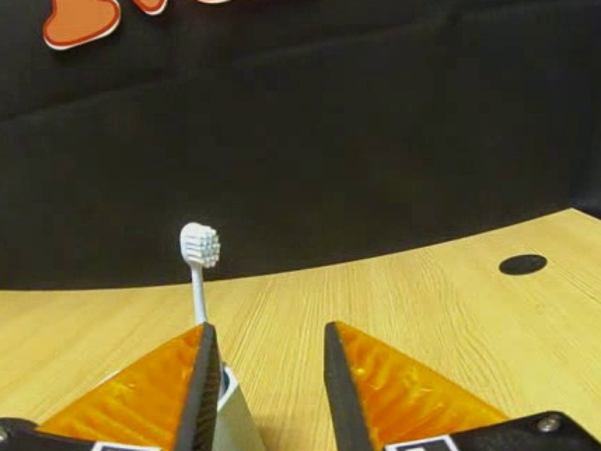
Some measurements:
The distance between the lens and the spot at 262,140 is 20.6 inches.
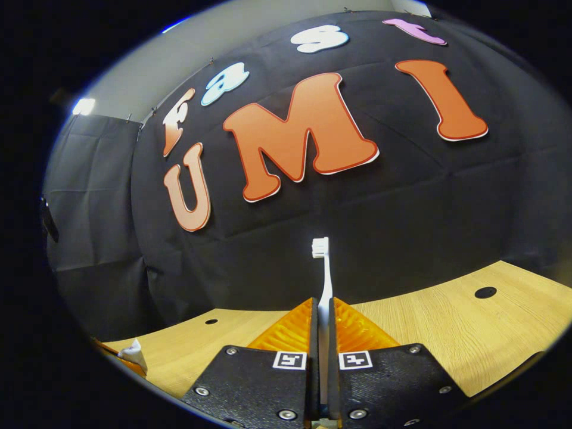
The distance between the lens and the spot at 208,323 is 22.0 inches.
